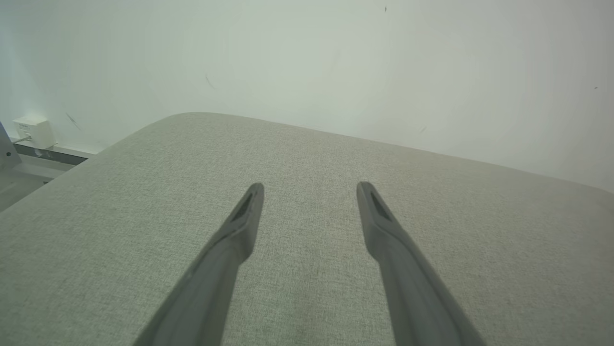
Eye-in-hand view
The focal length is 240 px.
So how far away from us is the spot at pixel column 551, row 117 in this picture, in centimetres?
About 57.9 cm from the camera.
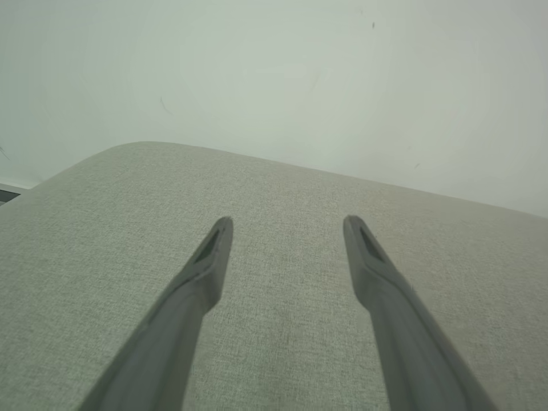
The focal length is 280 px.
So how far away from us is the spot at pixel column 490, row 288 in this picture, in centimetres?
About 25.9 cm from the camera.
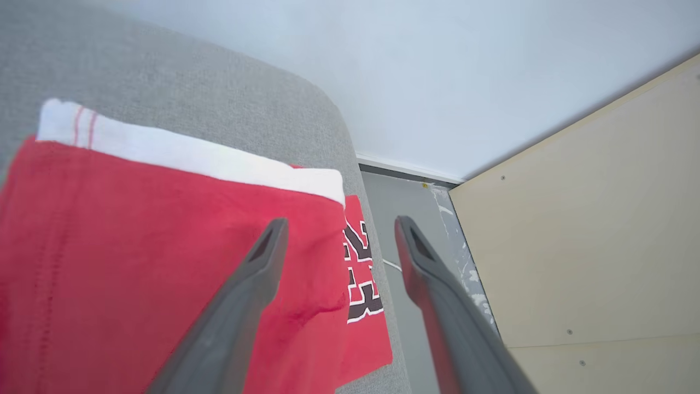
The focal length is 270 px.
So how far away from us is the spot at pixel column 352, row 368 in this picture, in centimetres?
About 21.3 cm from the camera.
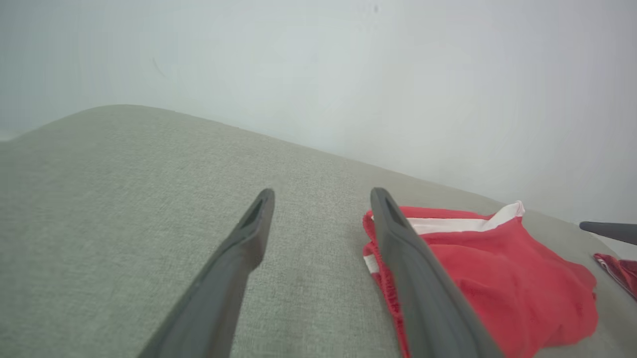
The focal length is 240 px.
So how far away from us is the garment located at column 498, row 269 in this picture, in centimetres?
About 20.5 cm from the camera.
